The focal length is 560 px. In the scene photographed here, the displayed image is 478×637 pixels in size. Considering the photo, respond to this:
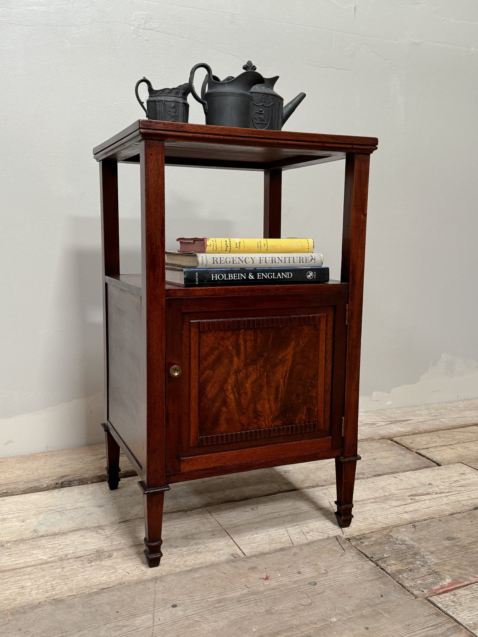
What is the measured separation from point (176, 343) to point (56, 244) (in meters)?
0.97

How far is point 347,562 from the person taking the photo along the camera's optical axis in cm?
147

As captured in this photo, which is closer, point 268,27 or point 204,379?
point 204,379

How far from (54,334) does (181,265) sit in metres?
0.90

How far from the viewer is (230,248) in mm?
1444

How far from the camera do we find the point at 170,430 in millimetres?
1408

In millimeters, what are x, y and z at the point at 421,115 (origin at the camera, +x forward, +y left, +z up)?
(2631, -853, 948)

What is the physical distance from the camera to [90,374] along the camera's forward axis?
2.23 m

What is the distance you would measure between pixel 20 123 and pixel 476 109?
2.11m

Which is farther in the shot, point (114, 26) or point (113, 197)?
point (114, 26)

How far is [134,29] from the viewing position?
2.10 meters

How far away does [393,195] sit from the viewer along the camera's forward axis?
8.64 feet

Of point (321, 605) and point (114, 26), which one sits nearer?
point (321, 605)

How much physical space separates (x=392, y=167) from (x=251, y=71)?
4.55 feet

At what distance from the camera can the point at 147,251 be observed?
4.31ft

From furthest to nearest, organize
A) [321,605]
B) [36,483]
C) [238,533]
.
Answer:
[36,483] > [238,533] > [321,605]

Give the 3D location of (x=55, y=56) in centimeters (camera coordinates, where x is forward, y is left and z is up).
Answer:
(201, 65, 93)

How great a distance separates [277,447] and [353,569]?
0.36m

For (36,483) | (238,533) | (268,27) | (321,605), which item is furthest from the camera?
(268,27)

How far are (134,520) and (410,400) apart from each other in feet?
5.44

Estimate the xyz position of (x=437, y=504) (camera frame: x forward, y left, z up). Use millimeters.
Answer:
(1814, -640, -600)

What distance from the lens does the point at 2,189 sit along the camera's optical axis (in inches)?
79.2

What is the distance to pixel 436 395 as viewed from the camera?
2883 mm
